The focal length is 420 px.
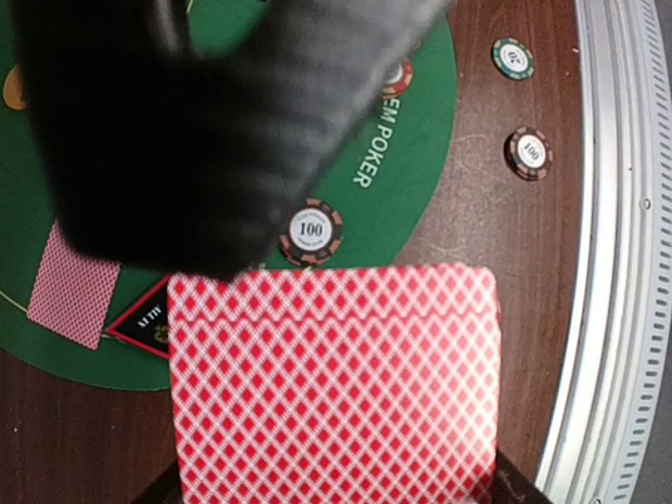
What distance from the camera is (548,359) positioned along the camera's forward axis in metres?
0.29

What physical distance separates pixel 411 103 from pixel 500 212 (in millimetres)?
103

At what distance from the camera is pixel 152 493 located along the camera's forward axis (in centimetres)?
6.6

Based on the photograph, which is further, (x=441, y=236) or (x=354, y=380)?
(x=441, y=236)

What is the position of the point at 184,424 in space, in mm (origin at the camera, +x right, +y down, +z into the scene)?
(-28, 31, 69)

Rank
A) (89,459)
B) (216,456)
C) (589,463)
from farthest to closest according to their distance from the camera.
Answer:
(589,463), (89,459), (216,456)

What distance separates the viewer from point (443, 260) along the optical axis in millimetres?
287

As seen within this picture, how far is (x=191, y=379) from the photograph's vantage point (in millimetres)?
70

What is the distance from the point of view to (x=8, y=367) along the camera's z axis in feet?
0.80

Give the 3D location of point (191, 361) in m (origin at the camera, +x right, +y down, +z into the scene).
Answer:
(-0.026, 0.020, 0.071)

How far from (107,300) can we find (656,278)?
448 millimetres

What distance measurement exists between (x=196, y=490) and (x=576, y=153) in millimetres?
355

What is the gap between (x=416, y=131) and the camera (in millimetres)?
290

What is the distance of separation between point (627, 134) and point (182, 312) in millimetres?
402

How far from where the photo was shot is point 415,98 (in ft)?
0.96

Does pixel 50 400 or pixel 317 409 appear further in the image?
pixel 50 400

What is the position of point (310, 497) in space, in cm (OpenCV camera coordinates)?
(-0.5, 4.6, 7.1)

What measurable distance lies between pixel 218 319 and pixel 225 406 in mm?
16

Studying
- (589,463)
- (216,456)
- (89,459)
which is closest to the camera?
(216,456)

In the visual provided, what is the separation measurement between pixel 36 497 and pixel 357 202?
1.115ft

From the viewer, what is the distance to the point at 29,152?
254 mm

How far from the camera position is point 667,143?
1.056ft

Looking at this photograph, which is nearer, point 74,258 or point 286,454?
point 286,454
